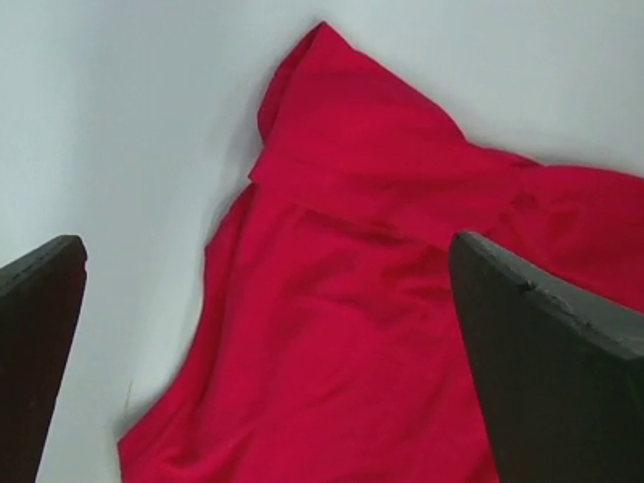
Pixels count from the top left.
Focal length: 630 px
Would the gripper have to move left or right to meet the red cloth near (x=316, y=429)?
right

How far away from the viewer does the red cloth near (x=316, y=429) sit (centimeters)?
about 41.9 cm

